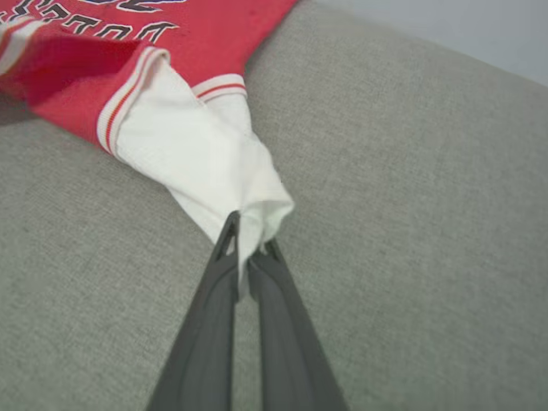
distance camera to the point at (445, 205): 189 mm.
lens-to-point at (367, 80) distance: 237 mm.
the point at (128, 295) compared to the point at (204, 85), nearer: The point at (128, 295).
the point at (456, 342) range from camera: 152 mm.
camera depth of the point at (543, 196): 209 mm.
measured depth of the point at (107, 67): 164 mm.
